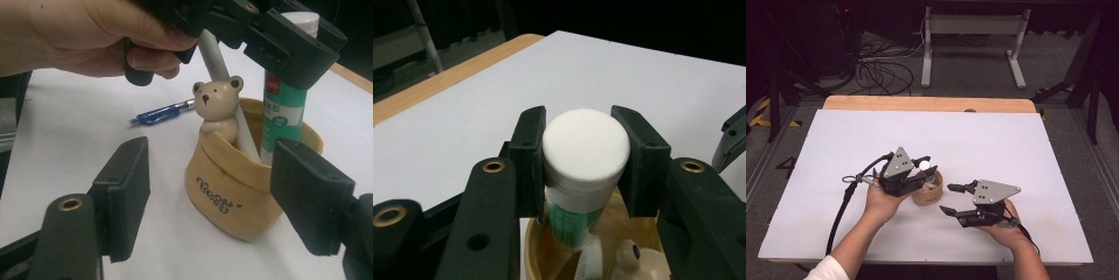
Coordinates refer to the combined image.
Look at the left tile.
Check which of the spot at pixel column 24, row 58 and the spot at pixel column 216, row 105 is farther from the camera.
Farther: the spot at pixel column 24, row 58
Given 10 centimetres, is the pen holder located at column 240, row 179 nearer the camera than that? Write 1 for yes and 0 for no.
0
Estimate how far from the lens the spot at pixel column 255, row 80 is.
Maybe 40.2 centimetres.
